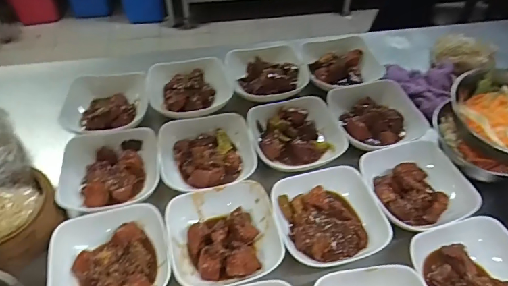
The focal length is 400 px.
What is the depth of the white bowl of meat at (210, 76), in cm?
77.0
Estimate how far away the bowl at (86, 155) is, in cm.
63.4
